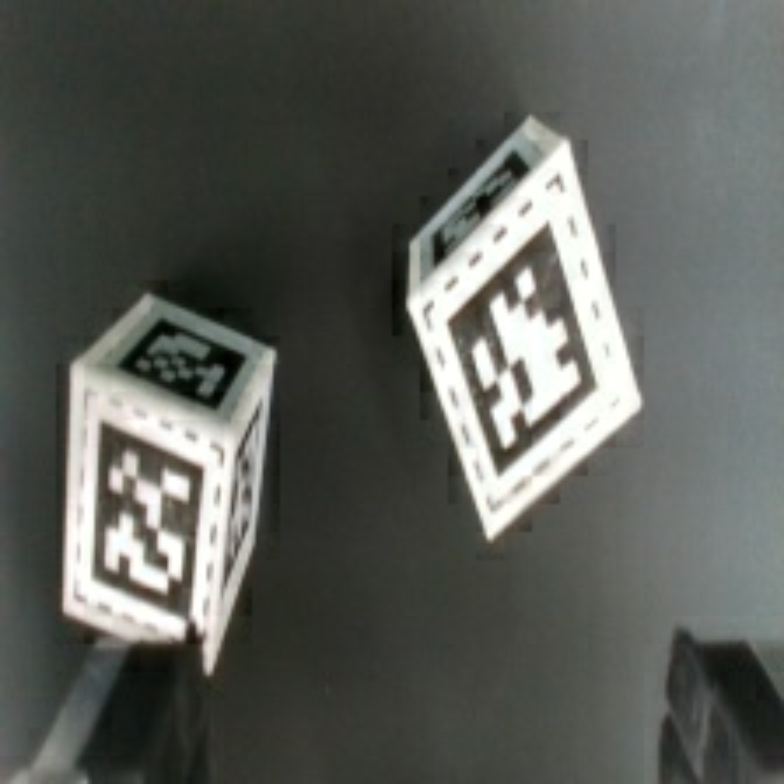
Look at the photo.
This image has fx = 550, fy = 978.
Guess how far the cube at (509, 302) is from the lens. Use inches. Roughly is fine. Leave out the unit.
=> 4
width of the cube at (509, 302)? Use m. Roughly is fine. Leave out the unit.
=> 0.03
